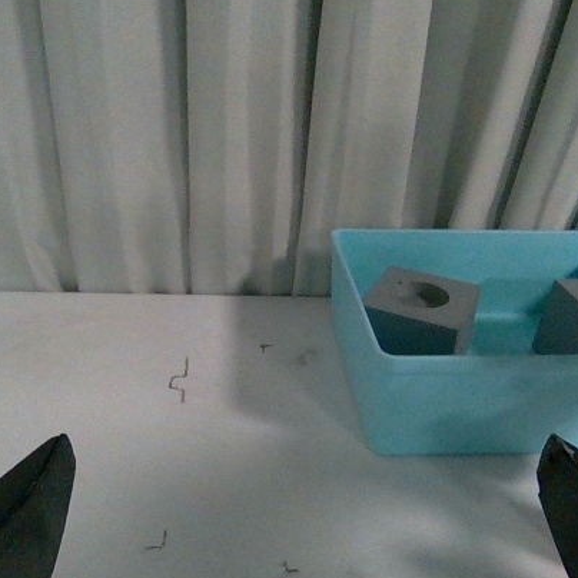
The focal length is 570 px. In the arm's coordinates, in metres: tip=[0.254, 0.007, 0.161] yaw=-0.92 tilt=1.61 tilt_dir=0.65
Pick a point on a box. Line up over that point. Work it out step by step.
Box: at (495, 399)
Where the gripper would land: below the image
Gap right in the image ≈ 0.187 m
Gap up in the image ≈ 0.267 m
Image right, in the arm's axes = (cos(yaw), sin(yaw)) = (cos(-0.92), sin(-0.92)) = (0.606, -0.796)
Image up, in the arm's axes = (-sin(yaw), cos(yaw)) = (0.796, 0.606)
Move = gap right × image right + gap up × image up = 0.187 × (0.606, -0.796) + 0.267 × (0.796, 0.606) = (0.326, 0.013) m
Goal = tip + move = (0.254, 0.007) + (0.326, 0.013) = (0.580, 0.020) m
Length of the move = √(0.326² + 0.013²) = 0.326 m
Already lined up (within 0.02 m)? 0.326 ≥ 0.02, so no
